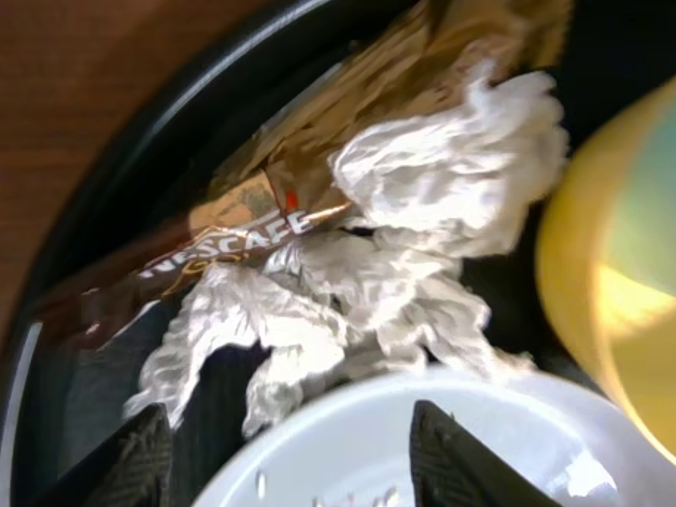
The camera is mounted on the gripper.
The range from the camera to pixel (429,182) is 13 cm.
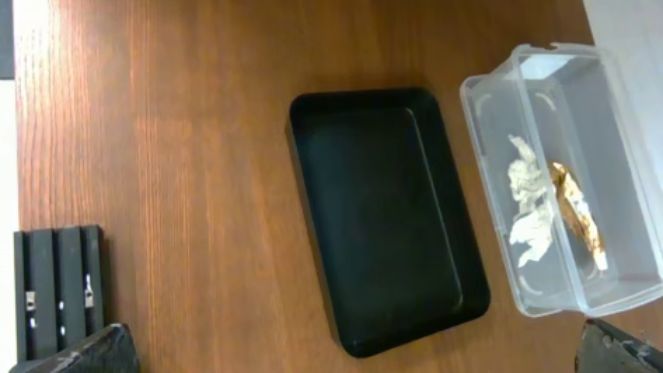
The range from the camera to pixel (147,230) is 43 cm.
